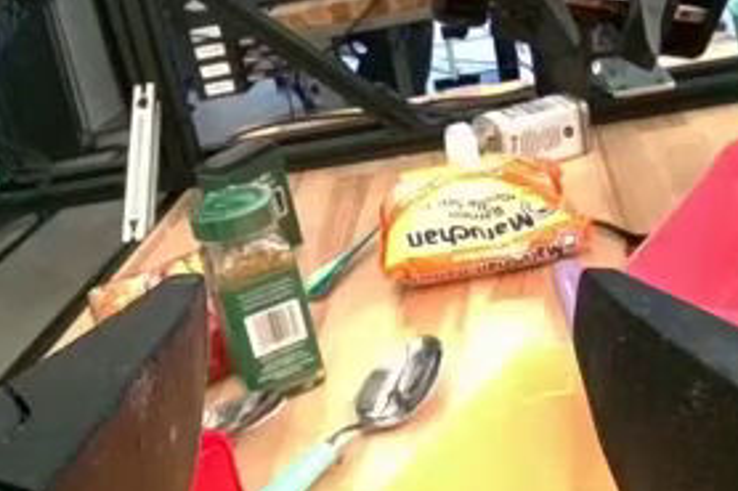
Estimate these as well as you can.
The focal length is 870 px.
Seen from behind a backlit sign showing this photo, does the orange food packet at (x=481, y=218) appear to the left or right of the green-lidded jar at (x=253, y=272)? left
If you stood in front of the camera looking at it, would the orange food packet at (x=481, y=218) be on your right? no
